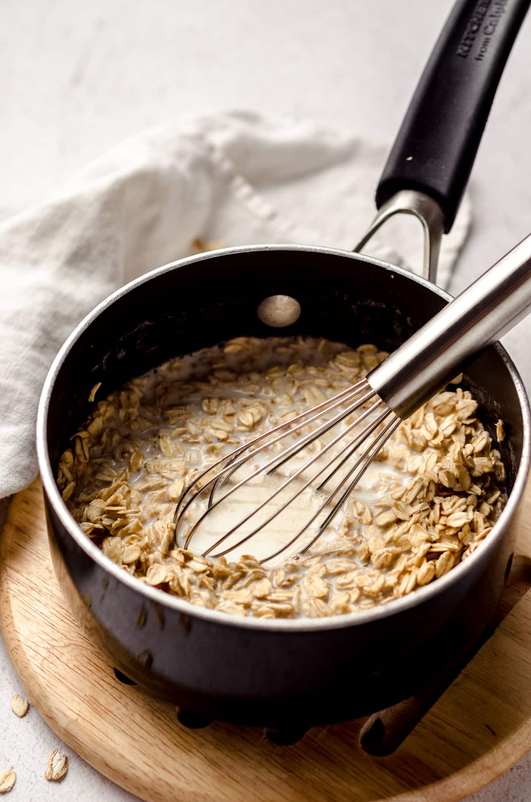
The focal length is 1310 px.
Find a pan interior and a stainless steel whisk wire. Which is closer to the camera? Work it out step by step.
Pan interior: at (233, 311), depth ≈ 49.5 cm
Stainless steel whisk wire: at (289, 455), depth ≈ 44.3 cm
Depths: 44.3 < 49.5
Closer to the camera: stainless steel whisk wire
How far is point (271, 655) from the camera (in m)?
0.366
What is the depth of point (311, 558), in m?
0.432
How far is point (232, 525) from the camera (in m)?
0.444
